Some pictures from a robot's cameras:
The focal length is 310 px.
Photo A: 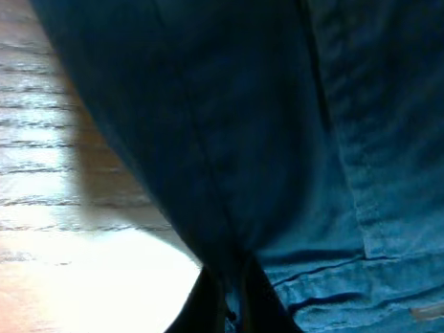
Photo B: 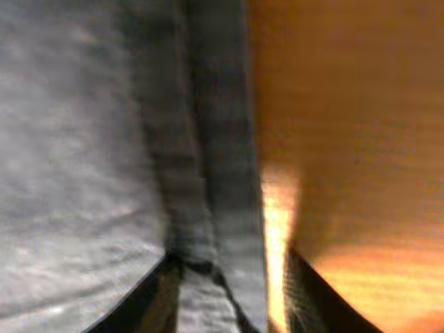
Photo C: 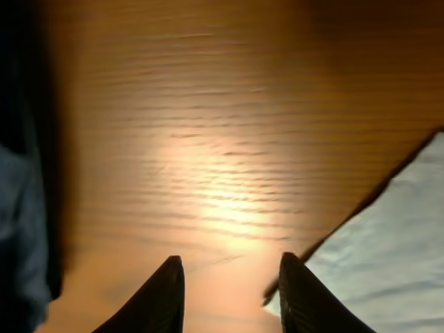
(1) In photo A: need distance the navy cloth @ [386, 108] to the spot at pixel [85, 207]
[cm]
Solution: I get 9 cm.
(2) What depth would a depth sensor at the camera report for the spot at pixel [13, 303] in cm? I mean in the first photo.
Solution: The spot at pixel [13, 303] sits about 9 cm away.
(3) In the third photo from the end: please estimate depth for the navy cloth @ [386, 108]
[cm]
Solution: I'd say 9 cm.
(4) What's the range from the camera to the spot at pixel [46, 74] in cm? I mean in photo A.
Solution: About 6 cm from the camera.
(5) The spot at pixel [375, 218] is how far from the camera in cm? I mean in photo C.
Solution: The camera is 17 cm from the spot at pixel [375, 218].
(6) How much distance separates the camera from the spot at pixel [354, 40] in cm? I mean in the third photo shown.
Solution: The spot at pixel [354, 40] sits about 14 cm away.
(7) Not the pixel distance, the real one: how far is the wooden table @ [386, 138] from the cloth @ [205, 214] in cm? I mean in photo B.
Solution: That's roughly 5 cm.
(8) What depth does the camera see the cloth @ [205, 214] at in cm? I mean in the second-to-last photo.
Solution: 9 cm.
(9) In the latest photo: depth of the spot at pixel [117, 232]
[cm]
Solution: It's 20 cm away.
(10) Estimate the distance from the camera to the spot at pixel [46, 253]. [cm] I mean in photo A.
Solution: The spot at pixel [46, 253] sits about 9 cm away.
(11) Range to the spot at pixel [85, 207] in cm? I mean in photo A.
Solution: Roughly 8 cm from the viewpoint.
